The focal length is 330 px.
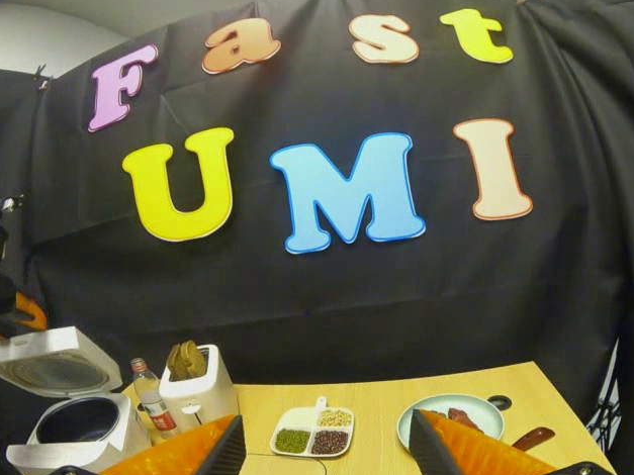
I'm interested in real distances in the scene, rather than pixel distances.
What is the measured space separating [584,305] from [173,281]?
1106 mm

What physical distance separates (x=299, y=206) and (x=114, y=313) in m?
0.663

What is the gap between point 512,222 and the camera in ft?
2.332

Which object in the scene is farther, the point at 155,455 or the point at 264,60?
the point at 264,60

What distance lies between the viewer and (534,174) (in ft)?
2.302

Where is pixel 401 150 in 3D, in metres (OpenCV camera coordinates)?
(0.201, -0.245, 0.746)

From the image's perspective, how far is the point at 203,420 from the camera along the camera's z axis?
0.469 m

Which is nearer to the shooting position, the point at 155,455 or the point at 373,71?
the point at 155,455

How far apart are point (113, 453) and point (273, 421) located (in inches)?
13.24

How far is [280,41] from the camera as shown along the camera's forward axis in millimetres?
762

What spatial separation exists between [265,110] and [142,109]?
387 mm

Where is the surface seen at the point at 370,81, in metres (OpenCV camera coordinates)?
(0.133, -0.467, 0.750)

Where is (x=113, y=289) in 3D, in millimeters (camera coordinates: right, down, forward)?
(-607, 152, 822)

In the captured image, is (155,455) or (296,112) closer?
(155,455)

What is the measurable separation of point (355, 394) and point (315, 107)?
2.545 ft

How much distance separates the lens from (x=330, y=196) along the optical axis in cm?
76.4

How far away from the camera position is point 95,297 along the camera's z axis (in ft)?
2.720

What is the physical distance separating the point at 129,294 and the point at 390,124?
2.864 feet

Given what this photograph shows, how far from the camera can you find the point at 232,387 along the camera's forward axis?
0.635 meters

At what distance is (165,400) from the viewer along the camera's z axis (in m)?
0.469

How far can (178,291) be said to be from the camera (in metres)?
0.802
